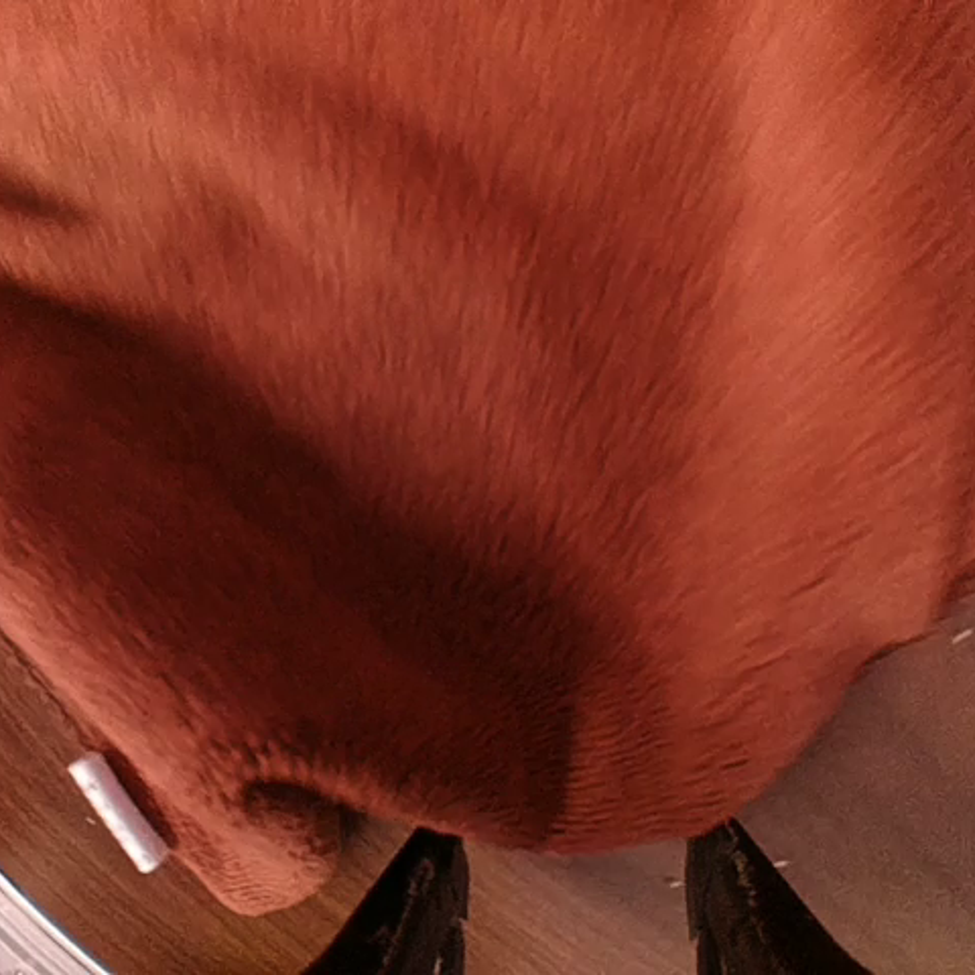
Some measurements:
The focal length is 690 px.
**The cloth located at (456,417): still ahead of the fingertips after they advance 0.03 metres in the direction they face?**
no

**As viewed from the wrist camera, by how much is the cloth above or below the gripper's line in m? A rough figure will do. Use signs: + is up.**
0.06

